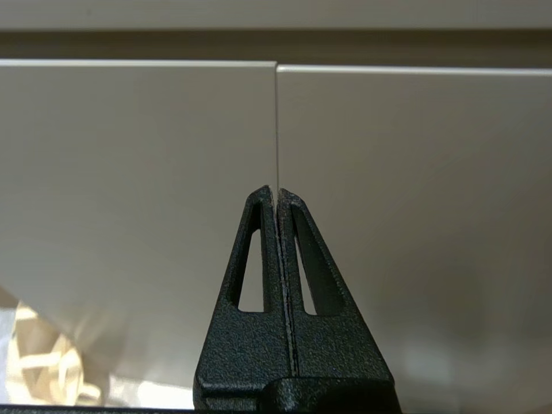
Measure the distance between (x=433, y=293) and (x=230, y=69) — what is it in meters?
0.342

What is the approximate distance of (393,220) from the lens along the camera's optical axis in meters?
0.347

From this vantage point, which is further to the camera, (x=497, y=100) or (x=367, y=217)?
(x=367, y=217)

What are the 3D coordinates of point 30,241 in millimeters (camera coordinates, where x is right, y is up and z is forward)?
(-305, -42, 436)

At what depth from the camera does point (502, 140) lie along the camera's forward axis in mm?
273

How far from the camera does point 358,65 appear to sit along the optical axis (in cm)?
24.4

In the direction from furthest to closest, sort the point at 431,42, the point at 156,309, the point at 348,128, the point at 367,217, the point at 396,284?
the point at 156,309, the point at 396,284, the point at 367,217, the point at 348,128, the point at 431,42

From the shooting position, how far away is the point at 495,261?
382 millimetres

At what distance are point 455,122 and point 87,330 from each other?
2.245 ft

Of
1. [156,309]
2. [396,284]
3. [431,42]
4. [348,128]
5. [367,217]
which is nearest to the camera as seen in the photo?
[431,42]

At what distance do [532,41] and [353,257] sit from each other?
23.4cm

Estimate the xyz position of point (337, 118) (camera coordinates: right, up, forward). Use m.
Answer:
(0.043, 0.062, 0.267)

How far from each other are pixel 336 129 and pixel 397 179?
0.230ft

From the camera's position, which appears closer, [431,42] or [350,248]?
[431,42]

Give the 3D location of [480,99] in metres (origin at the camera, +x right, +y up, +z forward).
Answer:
(0.130, 0.069, 0.251)

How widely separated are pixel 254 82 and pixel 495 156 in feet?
0.600

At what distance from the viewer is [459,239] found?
1.181ft

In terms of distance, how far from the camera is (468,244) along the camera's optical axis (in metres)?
0.365

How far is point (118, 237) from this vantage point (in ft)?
1.345

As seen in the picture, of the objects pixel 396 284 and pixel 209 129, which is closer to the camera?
pixel 209 129

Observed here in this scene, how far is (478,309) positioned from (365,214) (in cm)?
22.7

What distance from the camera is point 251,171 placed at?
0.315m

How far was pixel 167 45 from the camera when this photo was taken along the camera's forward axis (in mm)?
242
